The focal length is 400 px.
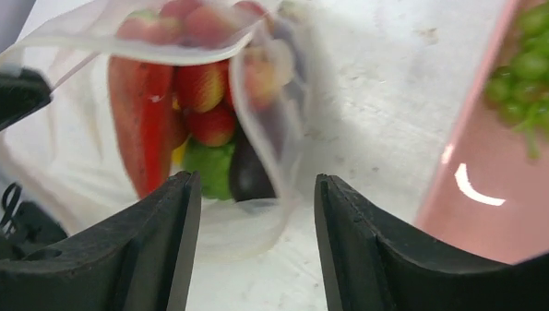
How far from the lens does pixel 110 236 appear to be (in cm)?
8.4

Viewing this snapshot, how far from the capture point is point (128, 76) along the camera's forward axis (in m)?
0.241

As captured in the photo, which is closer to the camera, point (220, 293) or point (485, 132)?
point (485, 132)

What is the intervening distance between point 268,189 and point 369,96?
15.1 cm

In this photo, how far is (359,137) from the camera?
363 mm

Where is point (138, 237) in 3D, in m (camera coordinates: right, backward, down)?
(-0.028, -0.083, 0.017)

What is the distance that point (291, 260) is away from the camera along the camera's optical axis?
0.375 m

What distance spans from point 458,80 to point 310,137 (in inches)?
5.38

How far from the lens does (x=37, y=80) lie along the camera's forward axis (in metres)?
0.190

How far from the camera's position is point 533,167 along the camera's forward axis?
0.311 metres

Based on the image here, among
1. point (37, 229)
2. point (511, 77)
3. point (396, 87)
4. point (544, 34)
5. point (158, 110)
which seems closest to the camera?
point (158, 110)

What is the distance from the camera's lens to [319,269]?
364 millimetres

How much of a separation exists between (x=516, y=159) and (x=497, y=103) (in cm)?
4.6

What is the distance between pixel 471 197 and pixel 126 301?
31.2cm

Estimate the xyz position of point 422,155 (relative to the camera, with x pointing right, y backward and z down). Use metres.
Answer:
(0.125, -0.343, 0.000)

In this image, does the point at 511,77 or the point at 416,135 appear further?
the point at 416,135

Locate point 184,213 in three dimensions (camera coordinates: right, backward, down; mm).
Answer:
(-28, -125, 18)

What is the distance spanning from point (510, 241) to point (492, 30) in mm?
171

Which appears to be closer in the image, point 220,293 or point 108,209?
point 108,209

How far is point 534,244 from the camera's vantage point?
306 millimetres

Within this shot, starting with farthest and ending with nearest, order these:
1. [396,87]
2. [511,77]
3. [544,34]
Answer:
[396,87] > [511,77] > [544,34]

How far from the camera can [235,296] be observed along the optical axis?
39.1 cm

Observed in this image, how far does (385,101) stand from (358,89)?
0.088ft
